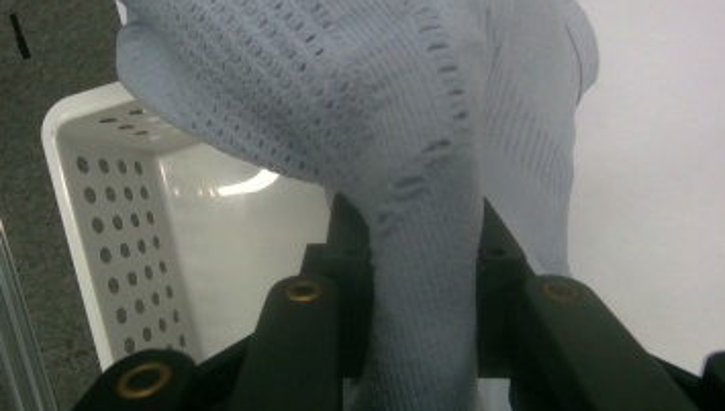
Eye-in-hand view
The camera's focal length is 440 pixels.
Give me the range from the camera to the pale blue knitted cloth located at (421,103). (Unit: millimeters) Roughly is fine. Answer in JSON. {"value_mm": 82}
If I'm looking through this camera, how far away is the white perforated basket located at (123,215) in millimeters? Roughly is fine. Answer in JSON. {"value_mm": 232}
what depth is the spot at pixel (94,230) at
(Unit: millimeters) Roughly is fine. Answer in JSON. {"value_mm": 207}
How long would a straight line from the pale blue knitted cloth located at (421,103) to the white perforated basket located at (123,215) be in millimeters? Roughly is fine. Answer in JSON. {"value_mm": 204}
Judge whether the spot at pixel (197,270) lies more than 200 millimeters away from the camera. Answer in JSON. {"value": true}
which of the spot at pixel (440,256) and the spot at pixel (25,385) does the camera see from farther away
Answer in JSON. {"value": "spot at pixel (25,385)"}
